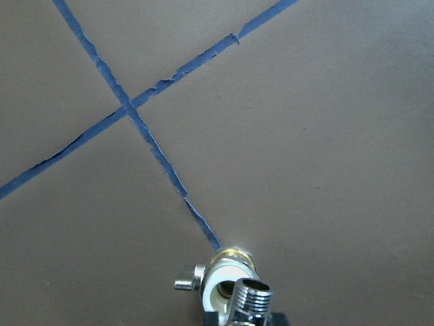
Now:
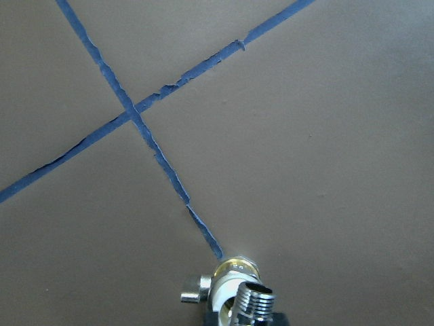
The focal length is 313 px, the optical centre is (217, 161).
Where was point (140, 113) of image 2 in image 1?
[137, 108]
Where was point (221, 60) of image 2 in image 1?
[216, 54]
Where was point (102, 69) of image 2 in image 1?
[98, 65]
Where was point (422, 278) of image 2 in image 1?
[417, 267]
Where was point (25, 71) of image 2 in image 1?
[22, 68]
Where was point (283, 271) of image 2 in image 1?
[279, 261]
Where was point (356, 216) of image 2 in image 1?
[351, 207]
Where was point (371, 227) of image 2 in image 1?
[367, 217]
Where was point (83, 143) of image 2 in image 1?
[80, 139]
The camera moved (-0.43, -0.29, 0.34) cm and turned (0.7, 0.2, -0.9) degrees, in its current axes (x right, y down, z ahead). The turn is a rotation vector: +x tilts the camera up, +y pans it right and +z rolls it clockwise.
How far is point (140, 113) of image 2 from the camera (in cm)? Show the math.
Match in image 1: (137, 108)
Lens distortion: small
With the camera's turn undone = (137, 108) rotated by (-0.7, -0.2, 0.9) degrees = (137, 111)
Disparity in x = 137 - 140 = -3 px, too small to triangulate
Estimated depth ~ 30.8 cm
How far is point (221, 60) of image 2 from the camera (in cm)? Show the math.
Match in image 1: (216, 54)
Lens distortion: small
With the camera's turn undone = (216, 54) rotated by (-0.7, -0.2, 0.9) degrees = (217, 58)
Disparity in x = 217 - 221 = -4 px, too small to triangulate
Estimated depth ~ 31.0 cm
